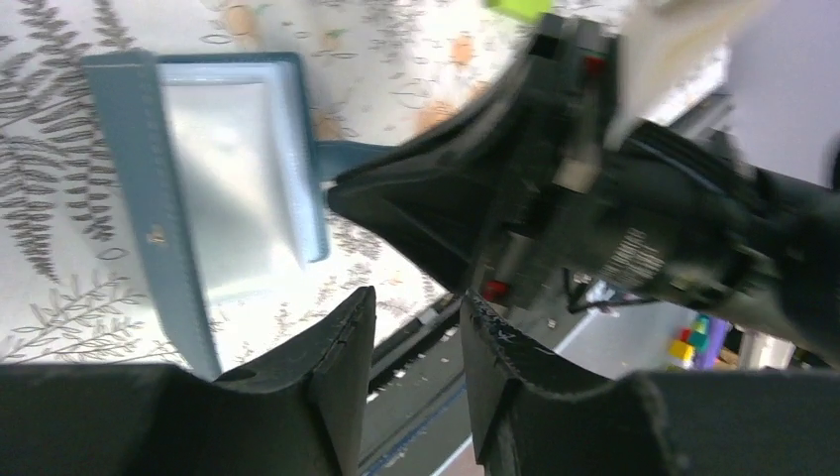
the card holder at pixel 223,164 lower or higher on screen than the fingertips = higher
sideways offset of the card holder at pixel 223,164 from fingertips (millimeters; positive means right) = -85
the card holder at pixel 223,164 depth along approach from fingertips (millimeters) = 64
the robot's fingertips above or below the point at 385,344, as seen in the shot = above
